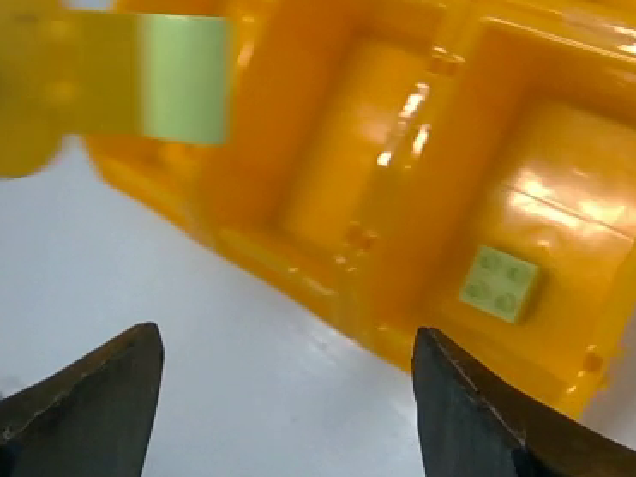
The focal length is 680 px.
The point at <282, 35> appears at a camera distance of 38 cm.
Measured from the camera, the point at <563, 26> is 29 cm away.
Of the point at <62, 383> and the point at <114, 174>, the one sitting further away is the point at <114, 174>.
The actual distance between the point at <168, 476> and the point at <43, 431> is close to 41 cm.
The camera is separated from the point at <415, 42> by 39 cm.
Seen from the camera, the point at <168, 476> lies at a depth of 46 cm.
